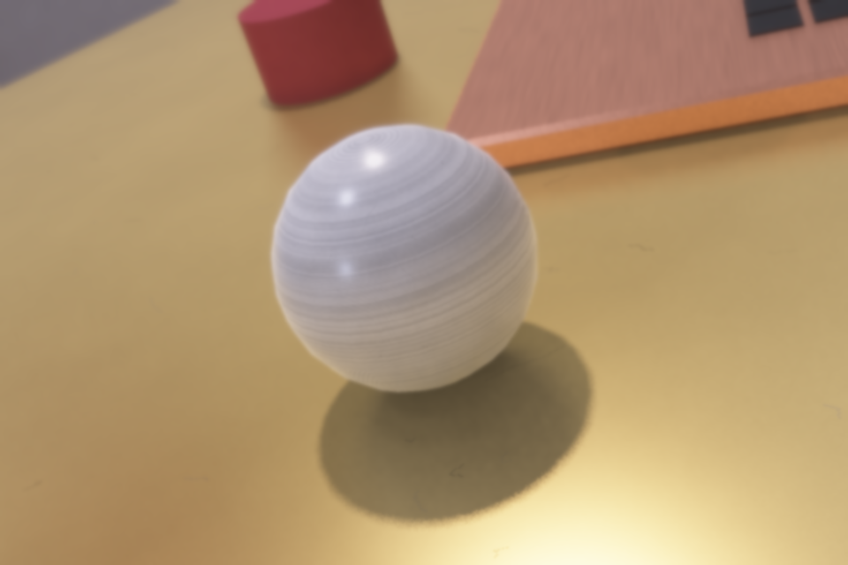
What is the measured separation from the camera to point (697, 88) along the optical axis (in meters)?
0.300

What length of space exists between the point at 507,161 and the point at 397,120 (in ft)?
0.266

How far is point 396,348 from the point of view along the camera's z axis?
20.4 centimetres

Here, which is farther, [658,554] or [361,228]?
[361,228]

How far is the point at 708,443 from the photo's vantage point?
192 mm

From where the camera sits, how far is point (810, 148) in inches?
10.85

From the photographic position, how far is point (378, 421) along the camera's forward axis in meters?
0.228

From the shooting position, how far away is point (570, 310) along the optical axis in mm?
243

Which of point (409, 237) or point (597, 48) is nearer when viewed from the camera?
point (409, 237)

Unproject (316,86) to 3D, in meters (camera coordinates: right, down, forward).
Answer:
(-0.044, -0.080, 0.430)

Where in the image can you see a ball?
(405,258)

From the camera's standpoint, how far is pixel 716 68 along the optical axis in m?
0.308

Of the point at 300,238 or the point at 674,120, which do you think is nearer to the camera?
the point at 300,238

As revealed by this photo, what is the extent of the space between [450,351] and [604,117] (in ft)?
0.407

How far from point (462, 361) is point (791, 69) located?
0.145 meters

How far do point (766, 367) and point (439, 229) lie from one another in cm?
6.9

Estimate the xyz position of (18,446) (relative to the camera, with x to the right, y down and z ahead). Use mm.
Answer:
(-102, 41, 264)

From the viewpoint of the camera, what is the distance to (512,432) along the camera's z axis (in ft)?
0.693
